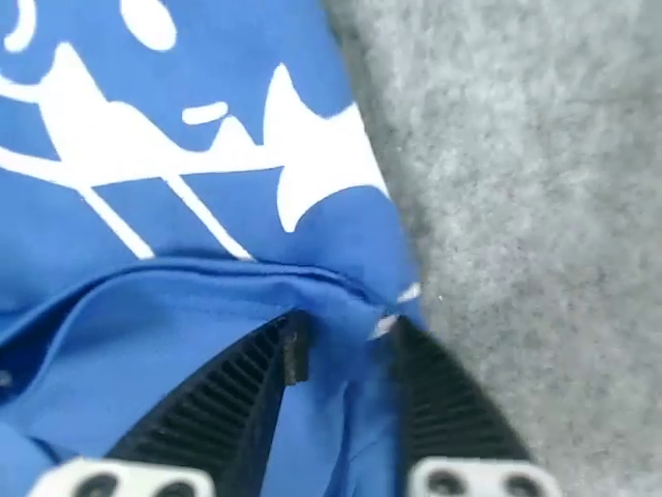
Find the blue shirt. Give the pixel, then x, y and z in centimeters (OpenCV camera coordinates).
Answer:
(156, 343), at (-4.8, 2.8, 13.3)

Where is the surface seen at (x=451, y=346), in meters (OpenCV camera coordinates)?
(0.038, 0.031, 0.142)

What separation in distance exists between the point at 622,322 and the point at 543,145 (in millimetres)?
63

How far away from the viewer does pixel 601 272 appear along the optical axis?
0.132 meters

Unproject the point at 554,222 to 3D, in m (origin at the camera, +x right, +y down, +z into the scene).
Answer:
(0.060, -0.006, 0.125)

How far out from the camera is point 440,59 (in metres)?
0.107

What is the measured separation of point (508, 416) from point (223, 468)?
10.9 centimetres

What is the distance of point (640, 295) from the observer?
135 millimetres

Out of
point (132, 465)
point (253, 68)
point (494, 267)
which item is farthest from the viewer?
point (494, 267)

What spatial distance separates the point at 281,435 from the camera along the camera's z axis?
0.144 metres

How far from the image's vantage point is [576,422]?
156 millimetres

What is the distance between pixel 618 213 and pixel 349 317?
0.249 feet

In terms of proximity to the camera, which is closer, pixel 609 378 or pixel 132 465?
pixel 132 465

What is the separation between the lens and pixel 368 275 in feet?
0.402

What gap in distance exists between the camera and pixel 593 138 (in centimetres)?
11.5

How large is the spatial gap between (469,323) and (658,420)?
3.15 inches

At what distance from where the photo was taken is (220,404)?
0.093m

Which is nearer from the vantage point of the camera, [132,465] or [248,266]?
[132,465]
